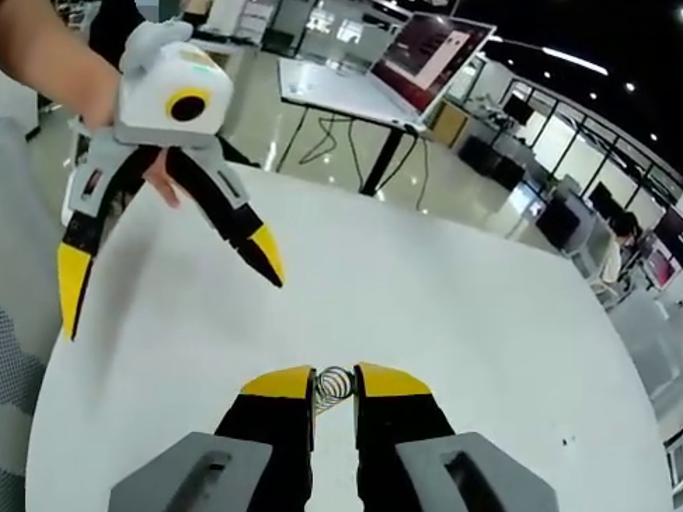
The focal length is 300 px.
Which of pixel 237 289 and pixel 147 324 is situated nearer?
pixel 147 324

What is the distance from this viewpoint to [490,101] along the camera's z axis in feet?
14.86

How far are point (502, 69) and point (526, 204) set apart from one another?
264.8 centimetres

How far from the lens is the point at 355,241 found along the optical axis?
0.42 meters

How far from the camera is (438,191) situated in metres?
3.16

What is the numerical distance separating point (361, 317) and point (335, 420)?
4.92 inches

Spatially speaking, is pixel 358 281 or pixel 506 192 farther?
pixel 506 192

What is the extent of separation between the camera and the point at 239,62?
161.9 centimetres

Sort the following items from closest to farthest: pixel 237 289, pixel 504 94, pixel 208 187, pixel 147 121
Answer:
pixel 147 121, pixel 208 187, pixel 237 289, pixel 504 94

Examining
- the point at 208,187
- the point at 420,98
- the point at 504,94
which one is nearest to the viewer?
the point at 208,187

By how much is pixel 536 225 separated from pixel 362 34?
4.30 metres

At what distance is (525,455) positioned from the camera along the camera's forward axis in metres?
0.24

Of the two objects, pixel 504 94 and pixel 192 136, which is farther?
pixel 504 94

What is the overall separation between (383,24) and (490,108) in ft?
8.09

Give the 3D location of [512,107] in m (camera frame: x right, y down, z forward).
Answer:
(3.057, -2.538, 4.109)

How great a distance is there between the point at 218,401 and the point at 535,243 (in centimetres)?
416.5

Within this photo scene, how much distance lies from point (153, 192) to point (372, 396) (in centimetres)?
37.9

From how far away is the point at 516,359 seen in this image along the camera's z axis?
1.203ft

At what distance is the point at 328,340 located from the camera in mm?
286

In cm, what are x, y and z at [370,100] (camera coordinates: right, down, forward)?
(6.0, -29.7, 51.2)

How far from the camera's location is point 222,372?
0.718 ft

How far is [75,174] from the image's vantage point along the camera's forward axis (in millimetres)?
121

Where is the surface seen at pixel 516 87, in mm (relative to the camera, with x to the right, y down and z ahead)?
(3415, -3122, 4268)
